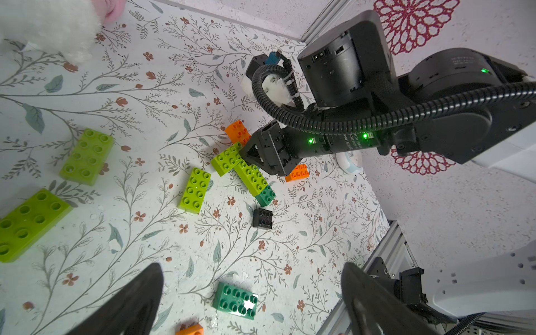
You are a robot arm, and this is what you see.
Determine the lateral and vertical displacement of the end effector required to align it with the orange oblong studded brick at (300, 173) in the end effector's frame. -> 108 mm to the right, 129 mm down.
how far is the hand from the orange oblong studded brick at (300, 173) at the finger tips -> 367 mm.
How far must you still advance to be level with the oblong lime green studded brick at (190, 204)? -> 169 mm.
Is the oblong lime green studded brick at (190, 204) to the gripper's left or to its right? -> Left.
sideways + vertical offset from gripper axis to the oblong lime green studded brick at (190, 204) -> 98 mm to the left, 91 mm down.
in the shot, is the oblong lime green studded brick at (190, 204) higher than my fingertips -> Yes.
